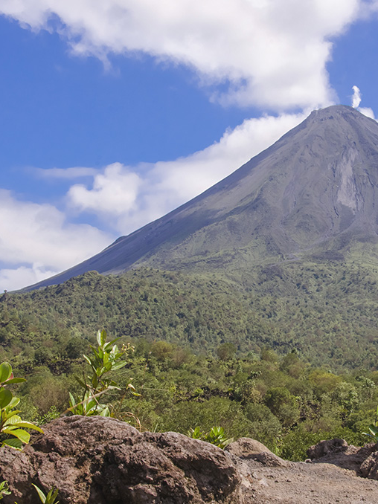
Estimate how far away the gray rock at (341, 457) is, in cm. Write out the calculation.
Edge pixels: (306, 450), (367, 457)
True size: about 31.7 cm
Size in pixels = sqrt((367 - 306)^2 + (457 - 450)^2) = 61 px
Focal length: about 550 px
Depth = focal length * true size / size in pixels = 550 * 31.7 / 61 = 285.8 cm
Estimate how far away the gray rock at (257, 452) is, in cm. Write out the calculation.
Edge pixels: (227, 444), (289, 465)
True size: about 30.7 cm
Size in pixels = sqrt((289 - 227)^2 + (465 - 444)^2) = 65 px
Depth = focal length * true size / size in pixels = 550 * 30.7 / 65 = 259.8 cm
